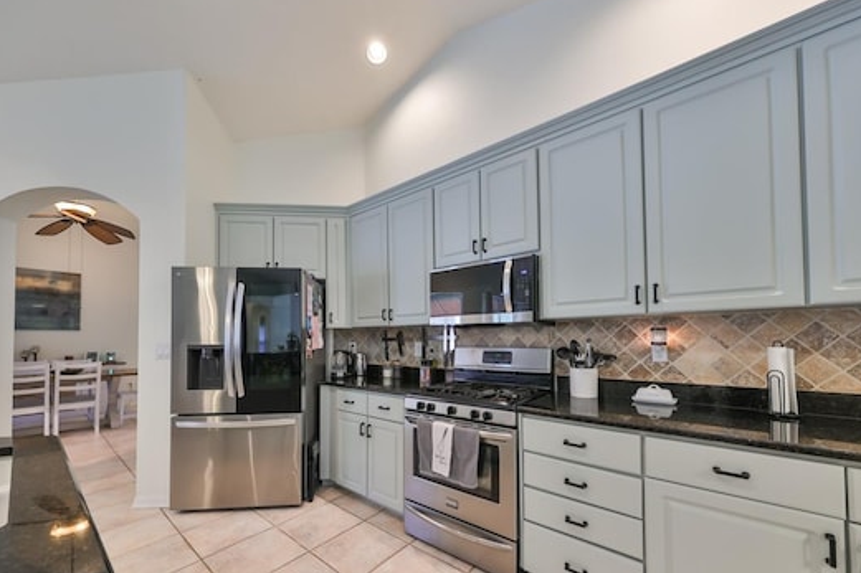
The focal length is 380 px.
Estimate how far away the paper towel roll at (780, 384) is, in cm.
157.0
